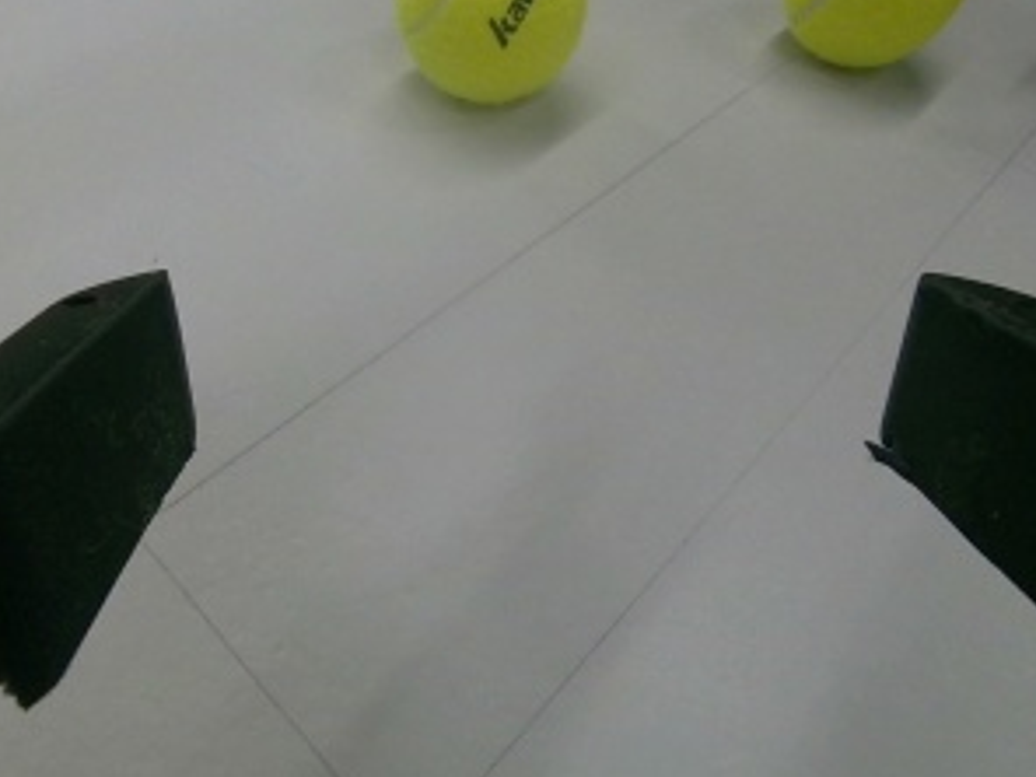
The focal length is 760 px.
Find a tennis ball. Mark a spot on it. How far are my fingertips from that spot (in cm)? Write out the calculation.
Where the fingertips would meet: pixel (522, 338), depth: about 10.8 cm
Tennis ball: pixel (491, 5), depth: about 23.6 cm
Ahead = object depth - fingertip depth = 23.6 - 10.8 = 12.8 cm
Right of the fingertips: about -0.4 cm
Down from the fingertips: about -10.9 cm
Total distance = sqrt(ahead^2 + right^2 + down^2) = sqrt(12.8^2 + (-0.4)^2 + (-10.9)^2) = 16.8 cm
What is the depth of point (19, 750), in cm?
14.3
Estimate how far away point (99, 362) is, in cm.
7.7
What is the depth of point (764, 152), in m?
0.275
